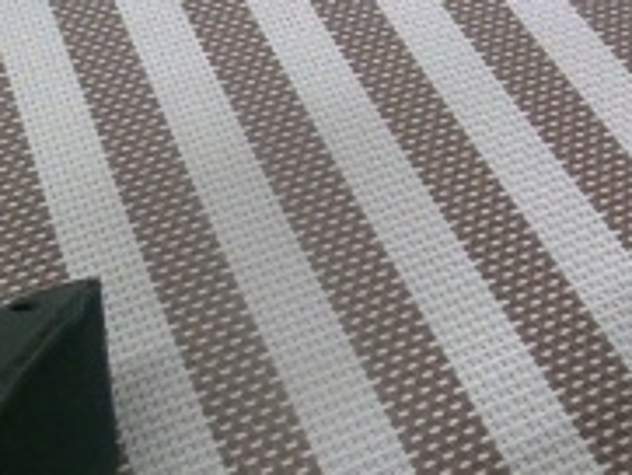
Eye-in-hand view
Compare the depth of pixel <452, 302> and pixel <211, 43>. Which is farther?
pixel <211, 43>
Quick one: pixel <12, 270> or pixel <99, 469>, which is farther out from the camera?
pixel <12, 270>
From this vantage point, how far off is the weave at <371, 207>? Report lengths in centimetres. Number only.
11.8
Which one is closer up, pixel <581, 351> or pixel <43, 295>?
pixel <43, 295>
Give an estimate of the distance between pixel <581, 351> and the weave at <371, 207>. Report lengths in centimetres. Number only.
3.8
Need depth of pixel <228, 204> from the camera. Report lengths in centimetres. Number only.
11.8
